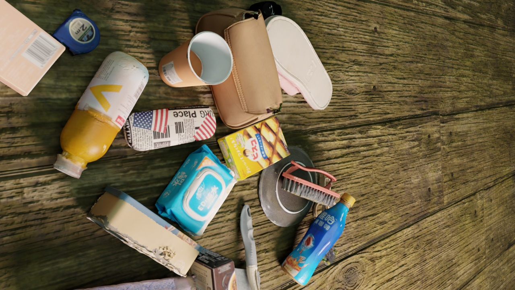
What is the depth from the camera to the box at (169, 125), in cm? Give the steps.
Opposite edges: (124, 133), (216, 121)
Real span across the view ≈ 15.6 cm
Apparent span = √((216 − 124)² + (133 − 121)²) = 93 px
Focal length ≈ 370 px
Distance = focal length × real span / apparent span = 370 × 15.6 / 93 = 62.1 cm
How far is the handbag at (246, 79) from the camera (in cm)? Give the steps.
Opposite edges: (220, 9), (252, 124)
Real span across the view ≈ 20.8 cm
Apparent span = √((252 − 220)² + (124 − 9)²) = 119 px
Distance = focal length × real span / apparent span = 370 × 20.8 / 119 = 64.7 cm
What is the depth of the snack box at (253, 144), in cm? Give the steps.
Opposite edges: (225, 162), (284, 137)
Real span across the view ≈ 12.6 cm
Apparent span = √((284 − 225)² + (162 − 137)²) = 64 px
Distance = focal length × real span / apparent span = 370 × 12.6 / 64 = 72.8 cm
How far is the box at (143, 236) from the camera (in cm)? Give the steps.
Opposite edges: (96, 200), (192, 264)
Real span across the view ≈ 17.5 cm
Apparent span = √((192 − 96)² + (264 − 200)²) = 115 px
Distance = focal length × real span / apparent span = 370 × 17.5 / 115 = 56.3 cm
